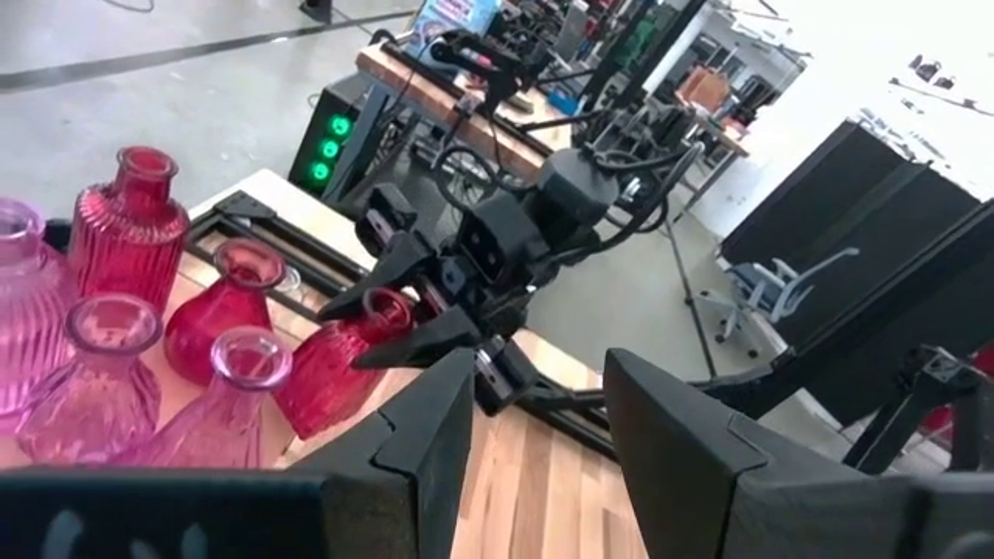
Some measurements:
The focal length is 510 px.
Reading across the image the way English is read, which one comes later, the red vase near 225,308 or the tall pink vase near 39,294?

the red vase

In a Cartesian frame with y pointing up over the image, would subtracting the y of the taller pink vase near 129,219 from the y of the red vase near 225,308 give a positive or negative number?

negative

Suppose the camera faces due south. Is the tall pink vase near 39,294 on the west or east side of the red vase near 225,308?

east

